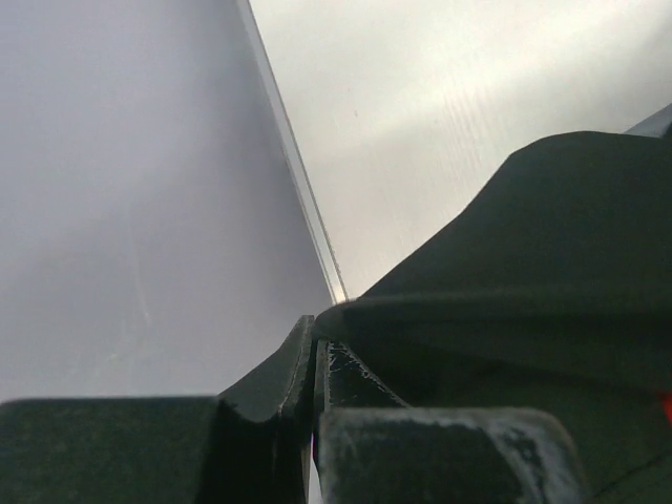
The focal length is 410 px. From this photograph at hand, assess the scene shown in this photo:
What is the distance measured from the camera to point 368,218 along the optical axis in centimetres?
27.3

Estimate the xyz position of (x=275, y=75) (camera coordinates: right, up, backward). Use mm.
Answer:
(-47, 130, -294)

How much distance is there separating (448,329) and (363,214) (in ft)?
0.348

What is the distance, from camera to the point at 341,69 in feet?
0.885

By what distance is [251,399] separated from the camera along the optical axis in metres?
0.075

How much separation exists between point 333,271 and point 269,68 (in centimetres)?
15.7

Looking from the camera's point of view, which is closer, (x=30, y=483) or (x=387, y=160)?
(x=30, y=483)

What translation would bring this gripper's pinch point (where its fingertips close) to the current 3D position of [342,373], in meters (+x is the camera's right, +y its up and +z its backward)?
(0.009, -0.001, 0.057)

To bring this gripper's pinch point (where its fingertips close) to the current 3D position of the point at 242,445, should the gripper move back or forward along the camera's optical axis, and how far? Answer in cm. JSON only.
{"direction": "back", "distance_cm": 10.6}

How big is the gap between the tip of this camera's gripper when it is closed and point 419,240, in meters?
0.128

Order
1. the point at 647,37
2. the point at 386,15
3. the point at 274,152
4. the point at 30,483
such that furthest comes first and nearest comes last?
1. the point at 274,152
2. the point at 386,15
3. the point at 647,37
4. the point at 30,483

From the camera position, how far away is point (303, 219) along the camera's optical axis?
305 mm

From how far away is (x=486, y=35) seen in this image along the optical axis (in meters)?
0.227

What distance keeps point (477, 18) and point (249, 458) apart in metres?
0.256

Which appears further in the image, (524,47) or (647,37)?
(524,47)

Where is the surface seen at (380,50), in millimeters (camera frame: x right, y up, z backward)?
(25, 129, -256)

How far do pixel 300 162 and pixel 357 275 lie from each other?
0.092 meters

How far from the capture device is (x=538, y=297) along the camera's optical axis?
19.0 cm

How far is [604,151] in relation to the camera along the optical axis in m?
0.202

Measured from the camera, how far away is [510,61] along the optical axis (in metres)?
0.223

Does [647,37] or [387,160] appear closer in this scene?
[647,37]

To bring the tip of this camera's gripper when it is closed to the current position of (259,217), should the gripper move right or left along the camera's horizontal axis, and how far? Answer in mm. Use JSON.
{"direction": "left", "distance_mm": 47}

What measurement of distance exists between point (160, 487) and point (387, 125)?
0.835ft

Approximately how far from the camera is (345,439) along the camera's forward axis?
31 millimetres

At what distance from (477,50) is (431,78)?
29 mm

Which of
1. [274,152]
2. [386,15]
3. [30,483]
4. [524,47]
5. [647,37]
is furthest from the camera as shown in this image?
[274,152]

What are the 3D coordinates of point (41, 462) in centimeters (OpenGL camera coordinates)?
(-2.2, -1.5, -3.0)
